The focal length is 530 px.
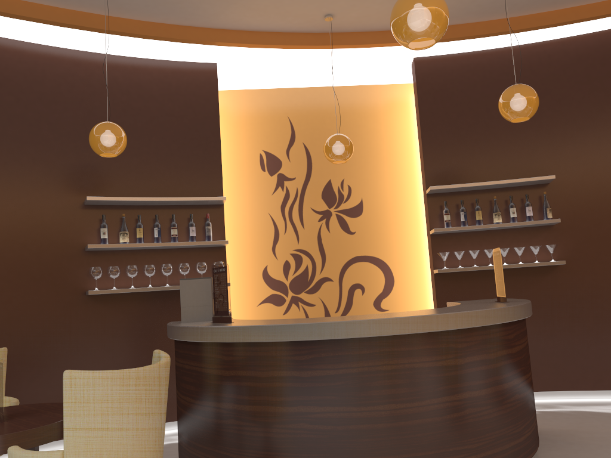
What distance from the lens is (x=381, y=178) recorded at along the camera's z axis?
257 inches

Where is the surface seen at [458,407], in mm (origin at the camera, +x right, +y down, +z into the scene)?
(905, 1053, 3130)

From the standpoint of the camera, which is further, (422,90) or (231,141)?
(231,141)

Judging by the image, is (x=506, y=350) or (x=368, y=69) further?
(x=368, y=69)

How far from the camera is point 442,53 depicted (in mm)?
6083

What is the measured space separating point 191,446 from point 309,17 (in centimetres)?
407

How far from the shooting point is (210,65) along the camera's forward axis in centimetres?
573

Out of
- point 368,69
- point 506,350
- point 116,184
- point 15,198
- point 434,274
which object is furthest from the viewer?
point 368,69

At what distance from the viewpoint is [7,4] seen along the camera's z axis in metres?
4.62

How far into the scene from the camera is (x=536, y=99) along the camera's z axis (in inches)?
159

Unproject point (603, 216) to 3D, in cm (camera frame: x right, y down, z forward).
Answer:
(306, -13, 542)

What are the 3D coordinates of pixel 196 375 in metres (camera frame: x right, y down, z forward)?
(-0.73, 0.98, 3.55)

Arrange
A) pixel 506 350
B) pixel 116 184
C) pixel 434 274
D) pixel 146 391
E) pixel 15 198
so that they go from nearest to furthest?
pixel 146 391
pixel 506 350
pixel 15 198
pixel 116 184
pixel 434 274

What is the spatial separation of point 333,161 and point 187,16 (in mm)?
2004

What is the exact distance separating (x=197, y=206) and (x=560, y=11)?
4.28 meters

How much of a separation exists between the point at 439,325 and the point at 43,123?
409cm

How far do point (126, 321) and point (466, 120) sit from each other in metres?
4.13

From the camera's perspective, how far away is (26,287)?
4.75 meters

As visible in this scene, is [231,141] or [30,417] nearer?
[30,417]

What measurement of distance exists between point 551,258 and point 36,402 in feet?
16.9

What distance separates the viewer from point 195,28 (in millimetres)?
5343

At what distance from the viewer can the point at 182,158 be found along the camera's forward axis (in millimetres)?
5520

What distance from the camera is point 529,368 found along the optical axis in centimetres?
376
